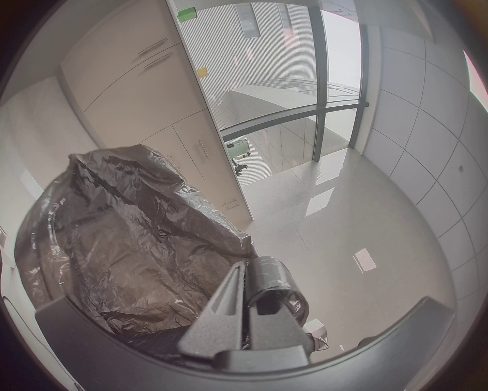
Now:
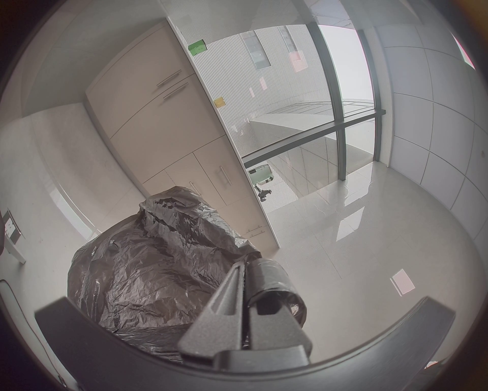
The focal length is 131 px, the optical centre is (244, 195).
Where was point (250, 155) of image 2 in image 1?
[229, 129]
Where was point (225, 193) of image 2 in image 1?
[203, 167]
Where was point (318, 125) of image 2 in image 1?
[300, 106]
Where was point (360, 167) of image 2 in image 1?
[335, 151]
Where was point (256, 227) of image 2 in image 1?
[232, 200]
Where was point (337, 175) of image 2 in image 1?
[312, 156]
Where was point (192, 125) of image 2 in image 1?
[172, 96]
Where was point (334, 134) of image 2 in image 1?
[314, 116]
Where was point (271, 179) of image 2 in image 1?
[248, 154]
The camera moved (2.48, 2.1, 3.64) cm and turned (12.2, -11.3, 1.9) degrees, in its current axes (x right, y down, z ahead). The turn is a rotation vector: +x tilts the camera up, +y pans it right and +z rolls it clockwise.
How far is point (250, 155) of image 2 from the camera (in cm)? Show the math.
Match in image 1: (229, 129)
Lens distortion: too large to triangulate
Depth ≈ 131.4 cm
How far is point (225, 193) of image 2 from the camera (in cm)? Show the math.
Match in image 1: (203, 167)
Lens distortion: small
Corrected for the turn = (203, 167) rotated by (-12.2, 11.3, -1.9) degrees = (230, 197)
Shift in x = 230 - 225 = 5 px, too small to triangulate
Depth ≈ 90.4 cm
